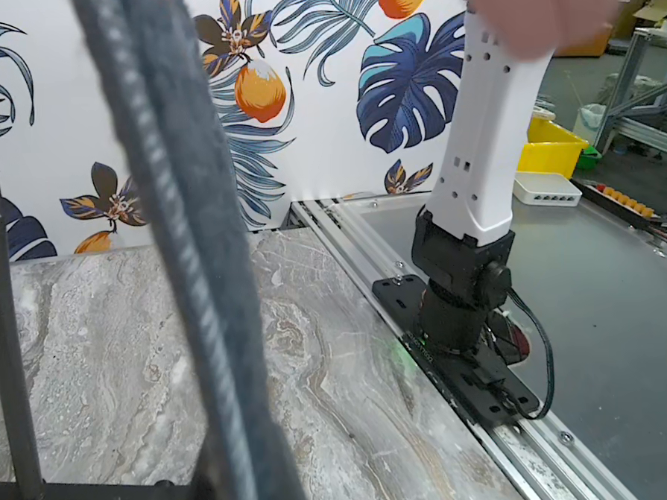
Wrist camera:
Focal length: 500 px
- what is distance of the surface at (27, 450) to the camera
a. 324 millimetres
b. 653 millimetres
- a
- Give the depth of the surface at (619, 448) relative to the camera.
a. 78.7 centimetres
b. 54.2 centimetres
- b
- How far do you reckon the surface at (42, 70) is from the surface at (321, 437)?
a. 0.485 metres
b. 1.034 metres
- a
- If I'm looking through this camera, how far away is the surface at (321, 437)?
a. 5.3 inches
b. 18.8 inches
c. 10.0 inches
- b
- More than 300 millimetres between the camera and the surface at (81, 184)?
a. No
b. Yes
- b
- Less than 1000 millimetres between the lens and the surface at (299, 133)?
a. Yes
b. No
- a
